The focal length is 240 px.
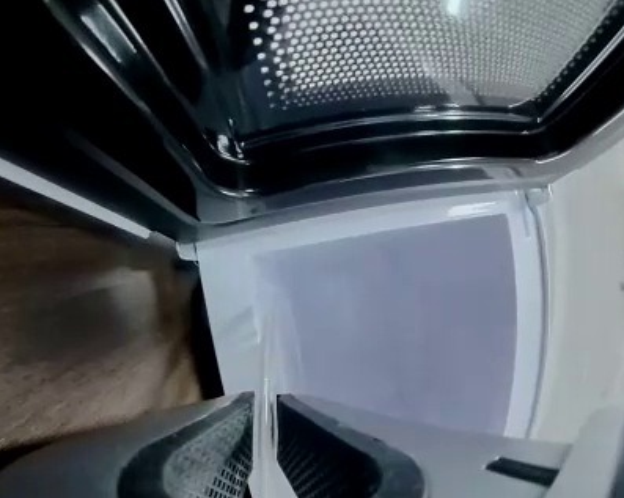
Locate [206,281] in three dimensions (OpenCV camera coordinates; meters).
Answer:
(-0.065, 0.020, 0.136)

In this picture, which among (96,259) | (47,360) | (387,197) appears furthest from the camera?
(387,197)

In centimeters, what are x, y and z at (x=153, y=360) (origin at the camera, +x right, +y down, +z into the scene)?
(-8.3, 5.9, 9.9)

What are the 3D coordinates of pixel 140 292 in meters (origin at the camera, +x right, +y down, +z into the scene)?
(-0.089, 0.022, 0.102)

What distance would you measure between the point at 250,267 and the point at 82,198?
3.79 inches

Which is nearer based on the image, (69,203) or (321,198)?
(69,203)

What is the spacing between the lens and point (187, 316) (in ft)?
0.48

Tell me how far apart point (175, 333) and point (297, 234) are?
0.324 ft

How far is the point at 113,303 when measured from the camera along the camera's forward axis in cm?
8.1

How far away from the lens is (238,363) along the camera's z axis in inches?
5.31

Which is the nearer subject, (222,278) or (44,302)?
(44,302)

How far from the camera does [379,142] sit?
0.09 metres

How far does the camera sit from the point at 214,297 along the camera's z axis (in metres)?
0.14

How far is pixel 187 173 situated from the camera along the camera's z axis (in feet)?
0.22

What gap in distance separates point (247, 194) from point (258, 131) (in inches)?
0.92

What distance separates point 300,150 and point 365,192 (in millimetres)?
37

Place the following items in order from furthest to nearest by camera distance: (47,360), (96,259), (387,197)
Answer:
(387,197) → (96,259) → (47,360)

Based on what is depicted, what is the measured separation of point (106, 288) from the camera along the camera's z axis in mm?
78

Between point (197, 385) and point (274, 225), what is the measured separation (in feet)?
0.40

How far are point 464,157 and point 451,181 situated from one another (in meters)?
0.02

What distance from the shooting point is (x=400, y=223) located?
144mm

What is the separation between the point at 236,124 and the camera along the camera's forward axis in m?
0.07
